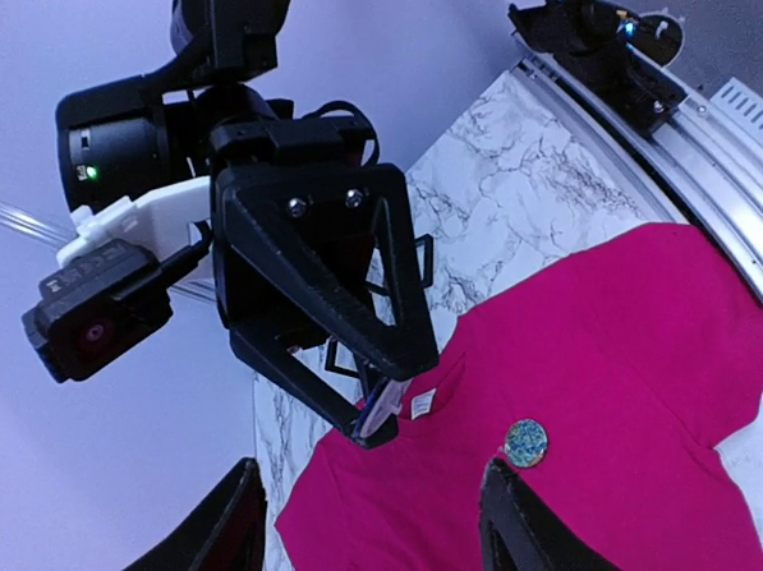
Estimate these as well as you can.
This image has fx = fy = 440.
Input: If the hand keeps moving straight where it points, how far until the fingertips are level with the small white label seen at <421, 404>? No need to be exact.
Output: Approximately 0.29 meters.
Input: Along the approach direction, how far is the red T-shirt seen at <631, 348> past the fingertips? No need to be exact.
Output: Approximately 0.18 meters.
Input: Which side of the fingers is the small white label seen at <421, 404> on, and how far over? No need to be exact.
Output: 0.05 meters right.
Input: Is the red T-shirt leftwards compared to the claw?
Output: No.
